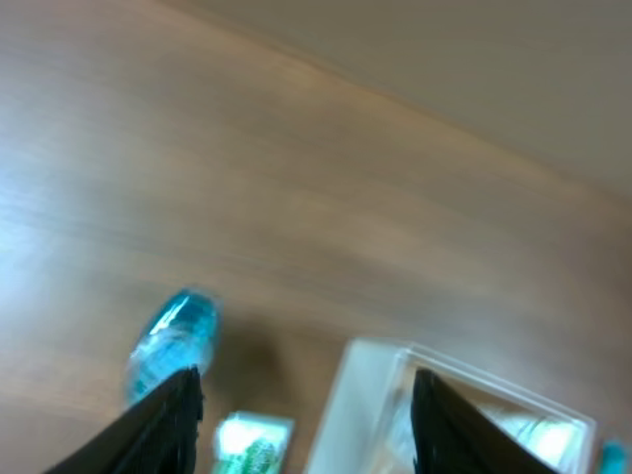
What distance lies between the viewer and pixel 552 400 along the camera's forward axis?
471 mm

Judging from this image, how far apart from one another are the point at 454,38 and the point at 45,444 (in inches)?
18.49

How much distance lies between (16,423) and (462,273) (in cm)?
43.1

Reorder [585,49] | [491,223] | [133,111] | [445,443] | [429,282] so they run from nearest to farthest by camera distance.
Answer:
[445,443] < [585,49] < [133,111] < [429,282] < [491,223]

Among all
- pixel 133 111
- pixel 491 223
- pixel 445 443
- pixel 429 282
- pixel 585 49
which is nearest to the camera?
pixel 445 443

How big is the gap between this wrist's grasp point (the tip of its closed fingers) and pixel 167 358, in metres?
0.140

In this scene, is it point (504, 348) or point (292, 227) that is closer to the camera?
point (292, 227)

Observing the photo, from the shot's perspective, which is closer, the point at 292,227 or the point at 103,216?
the point at 103,216

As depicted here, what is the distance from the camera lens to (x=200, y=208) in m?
0.398

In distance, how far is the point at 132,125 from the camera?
1.290 feet

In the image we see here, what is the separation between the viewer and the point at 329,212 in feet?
1.422

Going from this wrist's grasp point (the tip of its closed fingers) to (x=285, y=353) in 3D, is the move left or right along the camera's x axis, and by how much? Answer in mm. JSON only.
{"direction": "left", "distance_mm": 26}

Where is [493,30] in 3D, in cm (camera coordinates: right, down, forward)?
(14.1, -16.4, 34.0)

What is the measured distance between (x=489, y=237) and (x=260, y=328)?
27.5cm

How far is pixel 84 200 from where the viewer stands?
1.216 feet

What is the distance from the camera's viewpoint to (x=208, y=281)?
0.389m

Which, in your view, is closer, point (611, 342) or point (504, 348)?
point (504, 348)

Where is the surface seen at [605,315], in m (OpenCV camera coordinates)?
(0.345, 0.094, 0.510)

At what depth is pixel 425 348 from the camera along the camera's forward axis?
0.438 meters

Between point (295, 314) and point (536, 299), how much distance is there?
0.281 m

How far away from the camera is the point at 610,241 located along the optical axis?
1.745ft

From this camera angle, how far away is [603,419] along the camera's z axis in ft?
1.591

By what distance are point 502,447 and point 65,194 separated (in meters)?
0.398

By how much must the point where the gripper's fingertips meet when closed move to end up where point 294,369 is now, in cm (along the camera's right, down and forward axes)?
(-1.8, 8.9, 30.2)

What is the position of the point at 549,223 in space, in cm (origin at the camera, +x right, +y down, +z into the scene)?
(27.8, -1.6, 51.0)

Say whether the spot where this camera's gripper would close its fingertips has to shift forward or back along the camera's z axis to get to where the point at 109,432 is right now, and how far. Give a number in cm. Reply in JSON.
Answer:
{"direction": "back", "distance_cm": 3.1}

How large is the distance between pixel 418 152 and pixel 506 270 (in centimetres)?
16.6
